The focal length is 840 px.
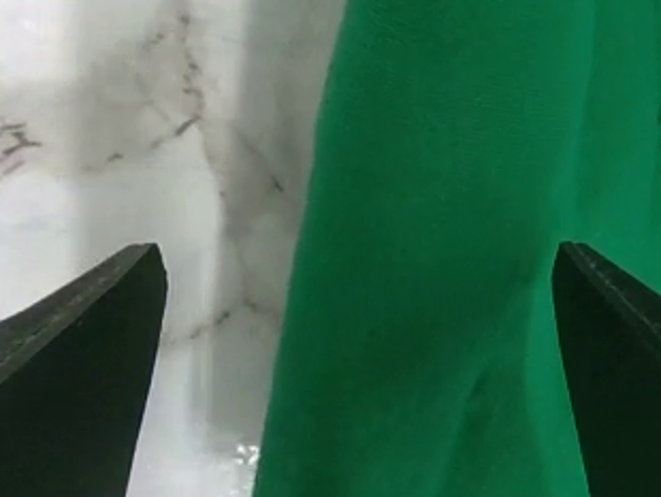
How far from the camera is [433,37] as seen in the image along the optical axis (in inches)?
5.21

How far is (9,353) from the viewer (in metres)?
0.101

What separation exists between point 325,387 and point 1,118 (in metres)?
0.083

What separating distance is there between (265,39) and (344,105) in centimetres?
4.5

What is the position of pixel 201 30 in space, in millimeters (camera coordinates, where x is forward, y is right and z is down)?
(168, -26, -44)

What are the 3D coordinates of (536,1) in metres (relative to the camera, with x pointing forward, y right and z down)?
(0.136, 0.035, -0.042)

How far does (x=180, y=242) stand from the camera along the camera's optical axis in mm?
179

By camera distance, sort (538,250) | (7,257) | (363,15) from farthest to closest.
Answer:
(7,257)
(538,250)
(363,15)

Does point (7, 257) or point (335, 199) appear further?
point (7, 257)

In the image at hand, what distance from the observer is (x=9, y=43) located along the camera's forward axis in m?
0.162

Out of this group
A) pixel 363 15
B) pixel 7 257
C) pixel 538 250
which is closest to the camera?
pixel 363 15

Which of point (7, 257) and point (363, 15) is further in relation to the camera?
point (7, 257)

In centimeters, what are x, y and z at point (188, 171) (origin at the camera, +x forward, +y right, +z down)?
(17.6, -2.9, -1.6)

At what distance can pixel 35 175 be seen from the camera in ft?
0.558

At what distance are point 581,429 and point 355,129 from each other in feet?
0.196

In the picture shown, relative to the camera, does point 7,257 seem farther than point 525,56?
Yes

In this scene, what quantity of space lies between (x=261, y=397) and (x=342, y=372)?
0.172 feet

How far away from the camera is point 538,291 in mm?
157

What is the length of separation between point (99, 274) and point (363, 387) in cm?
4.7

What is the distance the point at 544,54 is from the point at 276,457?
8.3 cm

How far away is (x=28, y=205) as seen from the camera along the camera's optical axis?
0.171 m

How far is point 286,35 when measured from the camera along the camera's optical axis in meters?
0.172

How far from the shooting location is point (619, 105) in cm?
17.7
